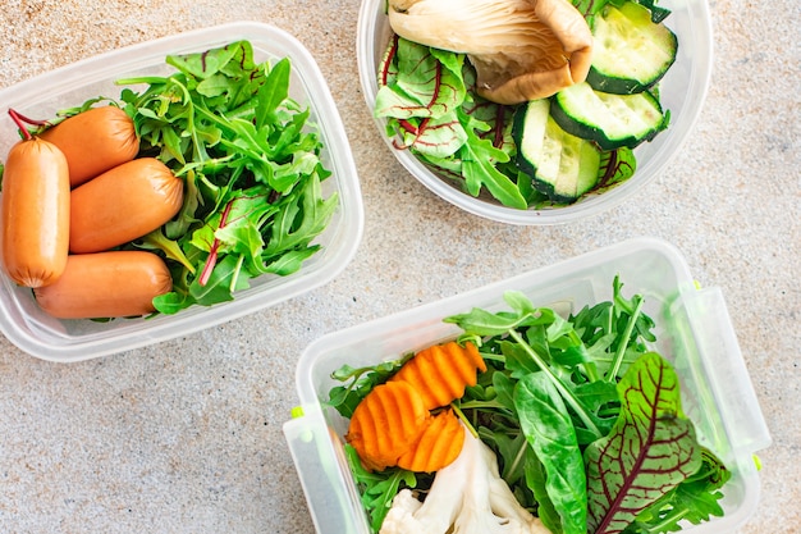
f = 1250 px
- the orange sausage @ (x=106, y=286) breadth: 2.7 cm.
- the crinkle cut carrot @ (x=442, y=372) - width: 2.4 cm.
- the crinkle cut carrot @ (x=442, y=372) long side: 4.0 cm.
